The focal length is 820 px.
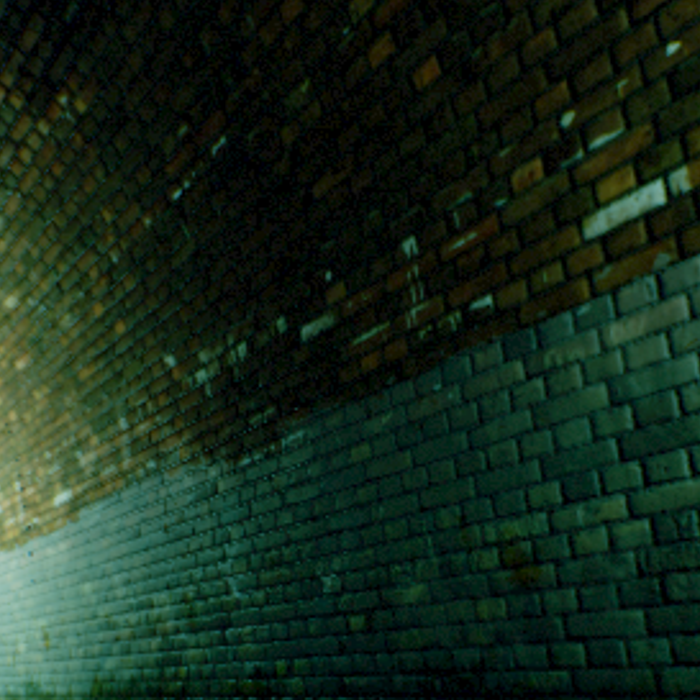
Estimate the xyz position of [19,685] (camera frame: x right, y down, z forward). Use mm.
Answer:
(-2953, 2996, 6864)

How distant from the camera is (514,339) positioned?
3.03 metres

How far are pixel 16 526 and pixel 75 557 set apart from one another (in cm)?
135

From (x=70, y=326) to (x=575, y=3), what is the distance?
13.4ft

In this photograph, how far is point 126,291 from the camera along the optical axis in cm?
524

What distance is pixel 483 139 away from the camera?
126 inches

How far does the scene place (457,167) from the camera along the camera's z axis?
3299 mm

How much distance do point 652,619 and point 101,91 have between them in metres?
3.78

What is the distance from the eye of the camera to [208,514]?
4583mm

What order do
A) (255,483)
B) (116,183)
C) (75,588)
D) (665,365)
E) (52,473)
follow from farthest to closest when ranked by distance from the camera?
1. (52,473)
2. (75,588)
3. (116,183)
4. (255,483)
5. (665,365)

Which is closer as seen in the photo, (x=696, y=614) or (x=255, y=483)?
(x=696, y=614)

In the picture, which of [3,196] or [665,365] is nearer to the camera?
[665,365]

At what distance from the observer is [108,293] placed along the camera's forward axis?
5396mm

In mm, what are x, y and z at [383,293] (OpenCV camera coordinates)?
(139, -204, 3592)

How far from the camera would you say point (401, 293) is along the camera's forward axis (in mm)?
3507

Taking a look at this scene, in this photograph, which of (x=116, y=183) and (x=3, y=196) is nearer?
(x=116, y=183)

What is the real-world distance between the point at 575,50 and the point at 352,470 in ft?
5.96

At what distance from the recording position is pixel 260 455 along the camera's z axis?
13.9ft

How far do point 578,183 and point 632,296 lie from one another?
0.45m

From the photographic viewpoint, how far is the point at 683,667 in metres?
2.34

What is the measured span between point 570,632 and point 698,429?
0.80 meters

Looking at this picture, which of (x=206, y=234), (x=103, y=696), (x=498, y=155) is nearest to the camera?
(x=498, y=155)

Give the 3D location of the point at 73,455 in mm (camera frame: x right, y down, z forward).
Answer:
(-2083, 829, 6135)
